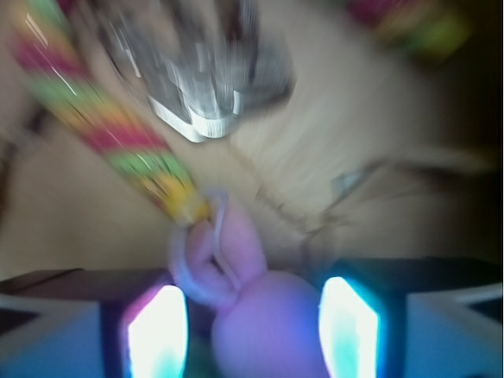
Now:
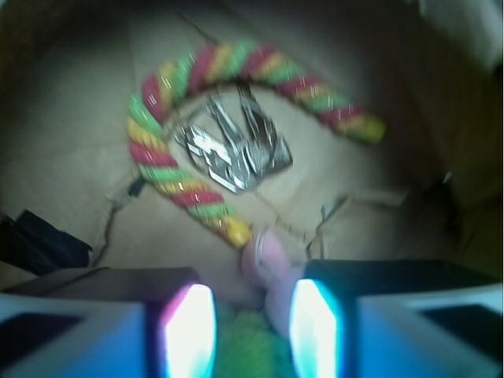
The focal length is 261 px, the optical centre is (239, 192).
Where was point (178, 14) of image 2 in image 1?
out of view
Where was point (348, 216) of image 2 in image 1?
[381, 192]
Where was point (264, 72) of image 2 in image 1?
out of view
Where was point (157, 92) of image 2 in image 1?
out of view
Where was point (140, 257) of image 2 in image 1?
[46, 229]
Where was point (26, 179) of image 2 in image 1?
out of view
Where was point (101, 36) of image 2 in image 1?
out of view
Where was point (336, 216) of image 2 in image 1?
[361, 193]
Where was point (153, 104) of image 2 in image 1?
out of view
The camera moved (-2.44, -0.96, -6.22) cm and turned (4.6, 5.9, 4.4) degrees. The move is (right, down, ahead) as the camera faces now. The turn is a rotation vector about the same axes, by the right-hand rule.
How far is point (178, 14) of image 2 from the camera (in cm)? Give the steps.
Match in image 1: out of view, so can't triangulate
Depth by eye ≈ 15.0 cm
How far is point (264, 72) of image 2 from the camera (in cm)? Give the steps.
Match in image 1: out of view, so can't triangulate
Depth by eye ≈ 14.4 cm
